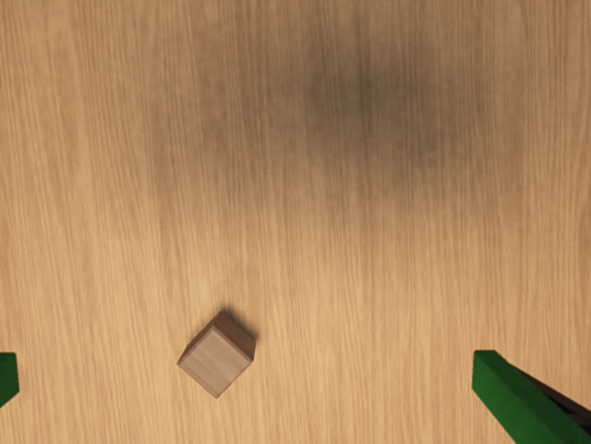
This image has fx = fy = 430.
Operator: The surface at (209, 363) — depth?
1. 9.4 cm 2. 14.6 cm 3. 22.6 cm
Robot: 3
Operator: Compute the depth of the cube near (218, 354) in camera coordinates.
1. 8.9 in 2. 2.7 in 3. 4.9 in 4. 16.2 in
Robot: 1
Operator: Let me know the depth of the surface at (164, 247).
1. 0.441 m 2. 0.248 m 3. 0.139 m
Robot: 2
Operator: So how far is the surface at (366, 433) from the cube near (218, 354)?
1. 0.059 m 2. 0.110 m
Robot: 2
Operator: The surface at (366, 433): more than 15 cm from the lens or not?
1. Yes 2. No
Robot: 1
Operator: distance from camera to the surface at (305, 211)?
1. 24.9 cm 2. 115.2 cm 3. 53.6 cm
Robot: 1
